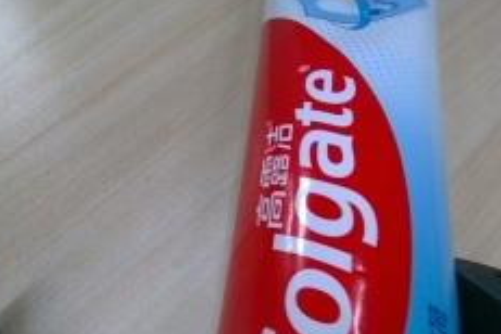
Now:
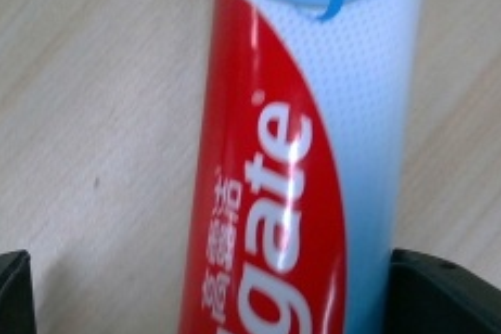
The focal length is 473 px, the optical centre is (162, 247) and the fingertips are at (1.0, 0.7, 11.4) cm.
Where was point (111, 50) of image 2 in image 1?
[171, 84]
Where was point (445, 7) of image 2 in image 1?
[456, 72]
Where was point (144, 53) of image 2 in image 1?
[200, 87]
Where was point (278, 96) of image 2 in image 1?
[321, 66]
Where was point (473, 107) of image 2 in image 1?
[500, 142]
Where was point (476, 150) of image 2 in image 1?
out of view
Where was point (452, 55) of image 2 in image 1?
[470, 104]
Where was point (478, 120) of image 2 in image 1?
out of view
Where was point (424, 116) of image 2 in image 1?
[455, 146]
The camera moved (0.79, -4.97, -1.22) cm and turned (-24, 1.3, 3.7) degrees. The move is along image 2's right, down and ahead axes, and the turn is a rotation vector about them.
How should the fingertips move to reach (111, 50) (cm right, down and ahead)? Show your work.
Match in image 1: (171, 84)
Lens distortion: small
With the camera's turn undone = (171, 84) rotated by (24, -1.3, -3.7) degrees = (140, -194)
Shift in y = -194 − 50 = -244 px
Pixels from centre = -194 − 247 = -441 px
Depth = (focal length × move down − pixels from centre × move ahead) / shift = (473 × (-4.97) − (-441) × (-1.22)) / (-244) = (-2350.81 − 538.02) / (-244) = -2888.83 / (-244) = 11.8 cm
Right of the camera = (x − centre x) × depth / focal length = (111 − 162) × 11.8 / 473 = -1.3 cm
Down from the camera = (y − centre y) × depth / focal length = (50 − 247) × 11.8 / 473 = -4.9 cm
From the fingertips = (right, down, depth) − fingertips = (-1.3, -4.9, 11.8) − (1.0, 0.7, 11.4) = (-2.3, -5.6, 0.4) cm
Between the fingers? no
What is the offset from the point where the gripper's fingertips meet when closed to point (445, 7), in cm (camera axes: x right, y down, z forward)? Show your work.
Match in image 1: (456, 72)
Lens distortion: small
With the camera's turn undone = (456, 72) rotated by (24, -1.3, -3.7) degrees = (509, -236)
Shift in y = -236 − 7 = -243 px
Pixels from centre = -236 − 247 = -483 px
Depth = (focal length × move down − pixels from centre × move ahead) / shift = (473 × (-4.97) − (-483) × (-1.22)) / (-243) = (-2350.81 − 589.26) / (-243) = -2940.07 / (-243) = 12.1 cm
Right of the camera = (x − centre x) × depth / focal length = (445 − 162) × 12.1 / 473 = 7.2 cm
Down from the camera = (y − centre y) × depth / focal length = (7 − 247) × 12.1 / 473 = -6.1 cm
From the fingertips = (right, down, depth) − fingertips = (7.2, -6.1, 12.1) − (1.0, 0.7, 11.4) = (6.2, -6.8, 0.7) cm
Between the fingers? no
